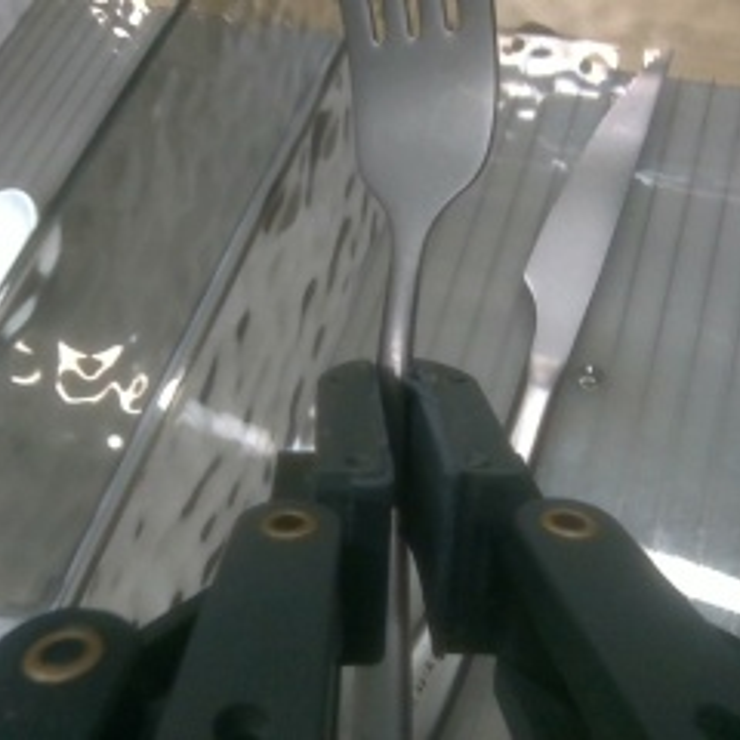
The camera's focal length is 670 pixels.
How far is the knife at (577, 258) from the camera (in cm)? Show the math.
Real size ≈ 2.0 cm
Edges: (537, 244), (601, 267)
Size in the image = √((601 − 537)² + (267 − 244)²) = 68 px
Depth = focal length × real size / size in the image = 670 × 2.0 / 68 = 19.7 cm
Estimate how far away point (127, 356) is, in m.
0.192
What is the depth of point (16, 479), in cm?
16.3
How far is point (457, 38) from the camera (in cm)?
9.2
